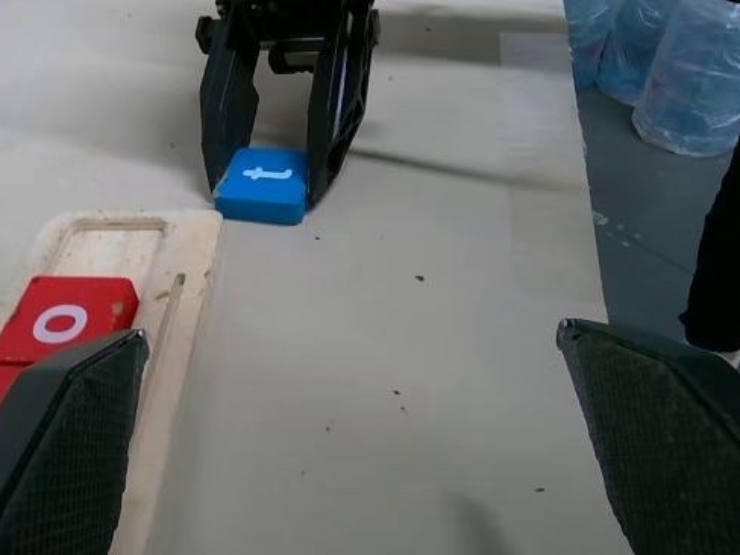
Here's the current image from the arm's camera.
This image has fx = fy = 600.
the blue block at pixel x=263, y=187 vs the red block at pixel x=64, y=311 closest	red block
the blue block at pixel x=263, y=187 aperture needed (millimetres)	29
